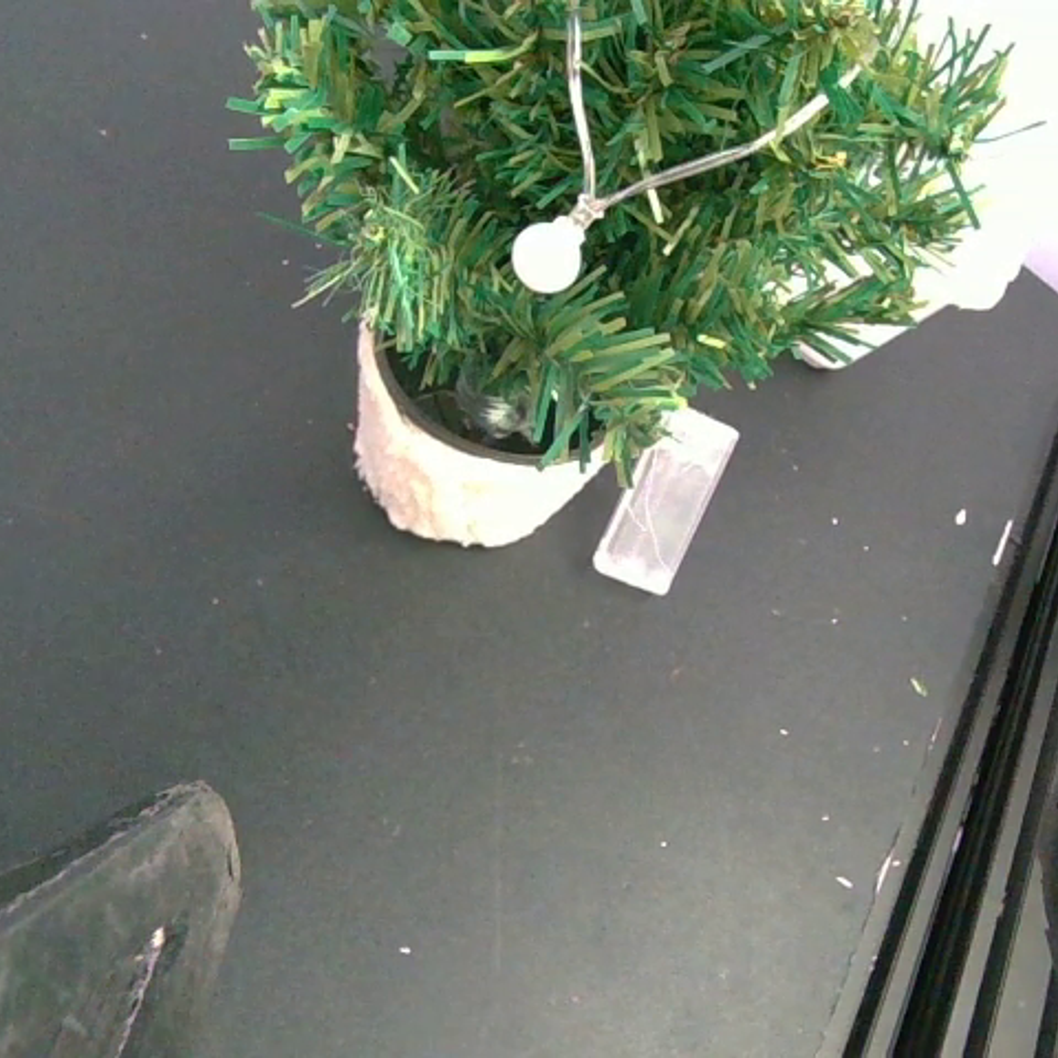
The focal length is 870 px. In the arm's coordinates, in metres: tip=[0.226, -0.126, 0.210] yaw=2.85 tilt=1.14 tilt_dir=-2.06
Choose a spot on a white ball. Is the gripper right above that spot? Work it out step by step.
White ball: pixel (547, 256)
Going straight down, the gripper lands at: (368, 1046)
Gap right in the image ≈ -0.013 m, after correcting for the viewing angle (in raw pixels, the point is right of the landing spot)
Gap up in the image ≈ 0.132 m
Image right, in the arm's axes = (cos(yaw), sin(yaw)) = (cos(2.85), sin(2.85)) = (-0.958, 0.287)
Image up, in the arm's axes = (-sin(yaw), cos(yaw)) = (-0.287, -0.958)
Move = gap right × image right + gap up × image up = -0.013 × (-0.958, 0.287) + 0.132 × (-0.287, -0.958) = (-0.025, -0.130) m
New position = tip + move = (0.226, -0.126) + (-0.025, -0.130) = (0.201, -0.256) m
Distance to move = √((-0.025)² + (-0.130)²) = 0.132 m
Lined up (within 0.02 m)? 0.132 ≥ 0.02, so no
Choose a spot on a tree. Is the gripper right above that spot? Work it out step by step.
Tree: pixel (591, 199)
Going straight down, the gripper lands at: (368, 1046)
Gap right in the image ≈ -0.010 m, after correcting for the viewing angle (in raw pixels, the point is right of the landing spot)
Gap up in the image ≈ 0.130 m
Image right, in the arm's axes = (cos(yaw), sin(yaw)) = (cos(2.85), sin(2.85)) = (-0.958, 0.287)
Image up, in the arm's axes = (-sin(yaw), cos(yaw)) = (-0.287, -0.958)
Move = gap right × image right + gap up × image up = -0.010 × (-0.958, 0.287) + 0.130 × (-0.287, -0.958) = (-0.028, -0.127) m
New position = tip + move = (0.226, -0.126) + (-0.028, -0.127) = (0.198, -0.253) m
Distance to move = √((-0.028)² + (-0.127)²) = 0.130 m
Lined up (within 0.02 m)? 0.130 ≥ 0.02, so no
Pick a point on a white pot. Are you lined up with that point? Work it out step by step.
White pot: pixel (448, 463)
Going straight down, the gripper lands at: (368, 1046)
Gap right in the image ≈ -0.014 m, after correcting for the viewing angle (in raw pixels, the point is right of the landing spot)
Gap up in the image ≈ 0.166 m
Image right, in the arm's axes = (cos(yaw), sin(yaw)) = (cos(2.85), sin(2.85)) = (-0.958, 0.287)
Image up, in the arm's axes = (-sin(yaw), cos(yaw)) = (-0.287, -0.958)
Move = gap right × image right + gap up × image up = -0.014 × (-0.958, 0.287) + 0.166 × (-0.287, -0.958) = (-0.034, -0.163) m
New position = tip + move = (0.226, -0.126) + (-0.034, -0.163) = (0.192, -0.289) m
Distance to move = √((-0.034)² + (-0.163)²) = 0.167 m
Lined up (within 0.02 m)? 0.167 ≥ 0.02, so no
